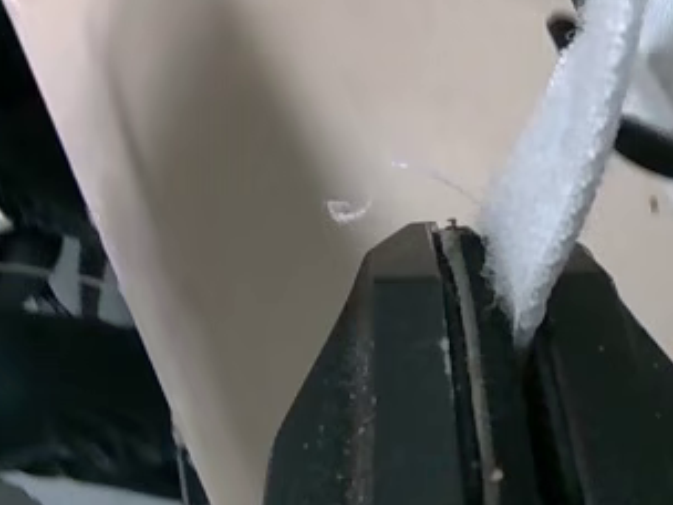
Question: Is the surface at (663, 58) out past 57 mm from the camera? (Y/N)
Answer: Y

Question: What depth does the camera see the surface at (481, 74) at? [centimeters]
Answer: It's about 19.6 cm away.

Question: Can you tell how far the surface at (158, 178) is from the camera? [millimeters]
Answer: Looks like 293 mm.

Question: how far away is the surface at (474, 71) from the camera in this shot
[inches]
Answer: Maybe 7.8 in.

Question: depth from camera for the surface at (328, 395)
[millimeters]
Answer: About 68 mm from the camera.

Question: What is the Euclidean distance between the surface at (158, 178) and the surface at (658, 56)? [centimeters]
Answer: About 20.1 cm, straight-line.

